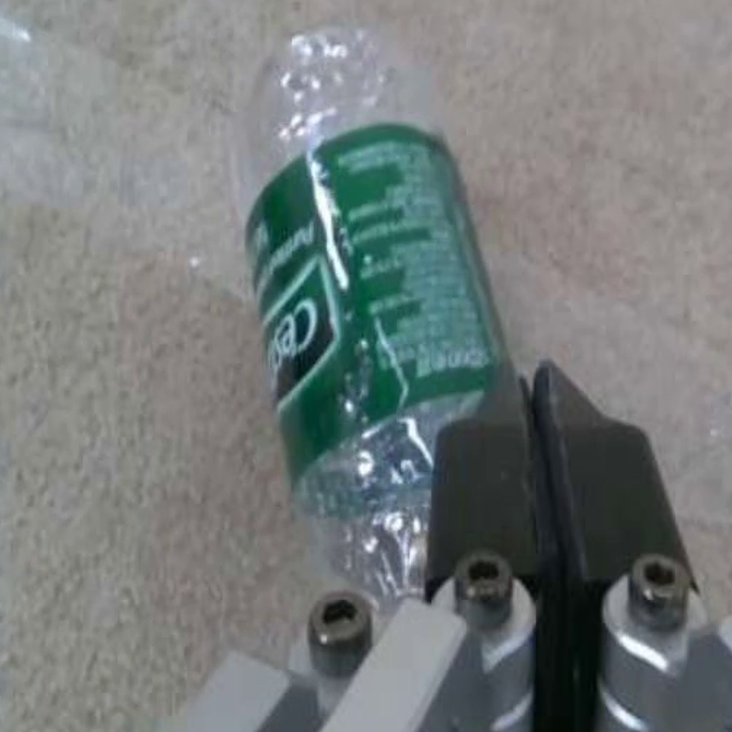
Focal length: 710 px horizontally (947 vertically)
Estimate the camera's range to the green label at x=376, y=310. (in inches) roughly 6.5 inches
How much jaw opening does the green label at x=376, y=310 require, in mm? roughly 55 millimeters
